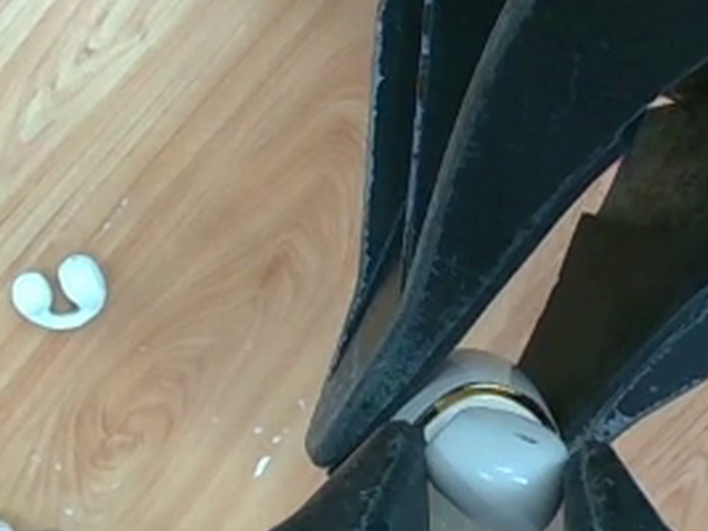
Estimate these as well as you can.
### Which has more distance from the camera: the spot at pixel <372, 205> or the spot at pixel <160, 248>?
The spot at pixel <160, 248>

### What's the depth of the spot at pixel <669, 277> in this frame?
154 mm

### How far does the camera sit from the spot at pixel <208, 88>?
401 mm

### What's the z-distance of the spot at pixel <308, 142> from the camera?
413 mm

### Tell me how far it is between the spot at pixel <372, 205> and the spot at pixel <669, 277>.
51 mm

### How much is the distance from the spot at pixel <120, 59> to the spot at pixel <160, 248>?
63 mm

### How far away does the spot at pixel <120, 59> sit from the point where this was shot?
392 mm

